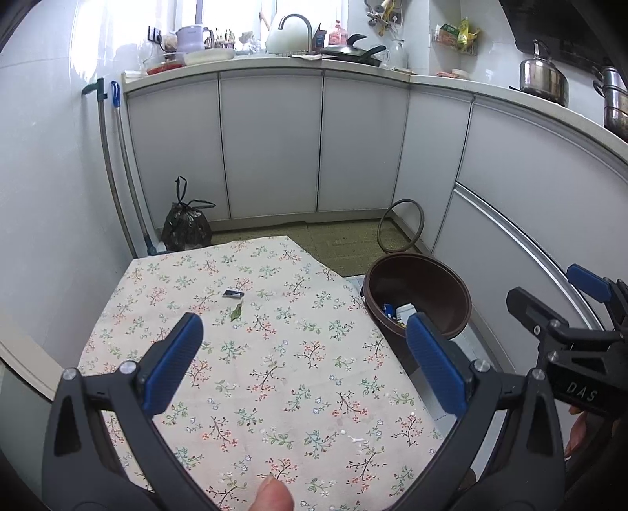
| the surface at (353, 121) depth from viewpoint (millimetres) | 882 |
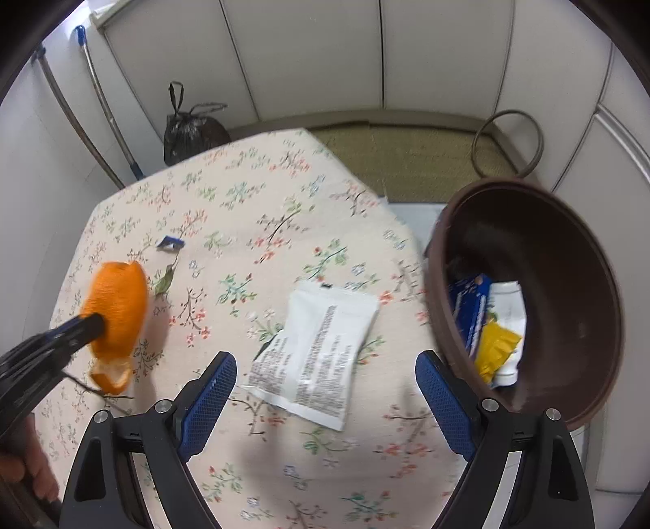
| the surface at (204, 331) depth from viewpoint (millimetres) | 200 |
